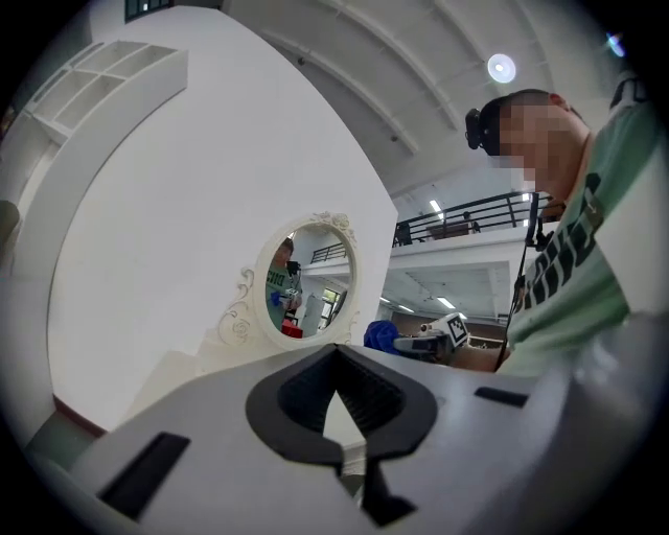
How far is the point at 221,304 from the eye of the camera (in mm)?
529

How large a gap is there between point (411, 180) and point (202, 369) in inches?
202.83

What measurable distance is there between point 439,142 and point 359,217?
4531 mm

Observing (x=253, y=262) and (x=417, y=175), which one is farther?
(x=417, y=175)

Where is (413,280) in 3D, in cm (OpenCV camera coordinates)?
(194.5, 35.0, 364.3)

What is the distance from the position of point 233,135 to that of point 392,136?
15.097ft

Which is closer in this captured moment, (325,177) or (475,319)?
(325,177)

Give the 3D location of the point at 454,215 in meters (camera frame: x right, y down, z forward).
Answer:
(2.538, -1.077, 2.796)

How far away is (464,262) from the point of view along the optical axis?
7.115 ft

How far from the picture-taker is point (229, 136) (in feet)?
1.767

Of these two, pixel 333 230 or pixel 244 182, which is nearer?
pixel 244 182

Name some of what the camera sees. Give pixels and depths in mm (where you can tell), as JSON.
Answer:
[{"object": "mirror", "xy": [304, 277]}, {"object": "cloth", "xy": [379, 335], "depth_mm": 315}]

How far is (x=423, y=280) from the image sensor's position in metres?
3.587

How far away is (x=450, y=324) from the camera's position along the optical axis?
11.93 inches

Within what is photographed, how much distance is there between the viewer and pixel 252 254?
61.0cm

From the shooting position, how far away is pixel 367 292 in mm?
915

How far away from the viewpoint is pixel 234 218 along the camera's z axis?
0.570 metres

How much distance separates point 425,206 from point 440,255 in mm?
2793
